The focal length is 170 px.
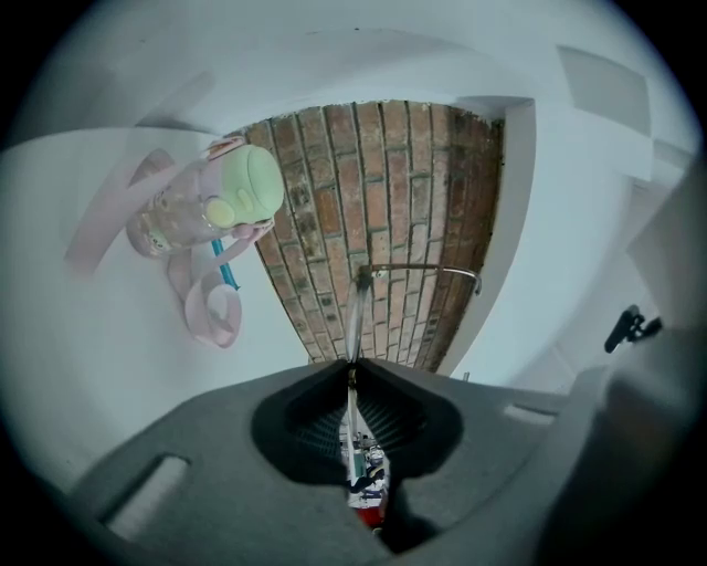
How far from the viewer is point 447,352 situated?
0.831 meters

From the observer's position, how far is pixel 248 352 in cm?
31.5

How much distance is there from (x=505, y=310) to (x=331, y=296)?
0.604 metres

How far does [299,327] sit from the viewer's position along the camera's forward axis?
0.595 meters

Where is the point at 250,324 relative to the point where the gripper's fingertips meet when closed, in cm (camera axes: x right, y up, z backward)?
(-25.1, -4.7, -23.1)

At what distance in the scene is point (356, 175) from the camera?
34.1cm

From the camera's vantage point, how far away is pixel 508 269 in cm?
36.7

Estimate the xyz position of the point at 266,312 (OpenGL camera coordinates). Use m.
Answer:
(-0.242, -0.086, -0.419)

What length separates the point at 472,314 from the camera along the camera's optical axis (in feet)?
1.917

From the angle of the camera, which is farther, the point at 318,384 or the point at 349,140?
the point at 349,140

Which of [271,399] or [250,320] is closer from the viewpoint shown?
[271,399]

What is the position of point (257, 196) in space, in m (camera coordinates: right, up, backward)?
(-0.074, 0.065, -0.108)

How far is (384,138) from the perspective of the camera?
302 millimetres

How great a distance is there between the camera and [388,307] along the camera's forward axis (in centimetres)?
59.4

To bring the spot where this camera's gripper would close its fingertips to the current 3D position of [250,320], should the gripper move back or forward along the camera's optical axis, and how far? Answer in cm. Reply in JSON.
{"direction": "forward", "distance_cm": 23.2}

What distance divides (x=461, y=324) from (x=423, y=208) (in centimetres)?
56.7

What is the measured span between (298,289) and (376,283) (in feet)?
0.789

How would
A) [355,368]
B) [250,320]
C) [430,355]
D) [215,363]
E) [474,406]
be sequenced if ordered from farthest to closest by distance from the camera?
[430,355] → [250,320] → [215,363] → [355,368] → [474,406]

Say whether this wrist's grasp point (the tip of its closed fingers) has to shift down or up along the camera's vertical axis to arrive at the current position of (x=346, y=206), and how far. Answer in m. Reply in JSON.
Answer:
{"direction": "up", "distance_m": 0.232}

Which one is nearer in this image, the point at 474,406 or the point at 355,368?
the point at 474,406

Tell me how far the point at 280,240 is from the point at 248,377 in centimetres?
33.3

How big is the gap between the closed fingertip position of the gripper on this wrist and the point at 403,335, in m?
0.672

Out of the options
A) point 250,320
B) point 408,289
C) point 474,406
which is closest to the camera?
point 474,406

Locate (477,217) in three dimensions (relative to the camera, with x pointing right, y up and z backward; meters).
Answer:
(0.376, 0.197, -0.429)

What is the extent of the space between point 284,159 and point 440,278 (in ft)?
1.877

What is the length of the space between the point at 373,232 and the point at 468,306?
20.21 inches

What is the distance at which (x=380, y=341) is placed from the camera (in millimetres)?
717
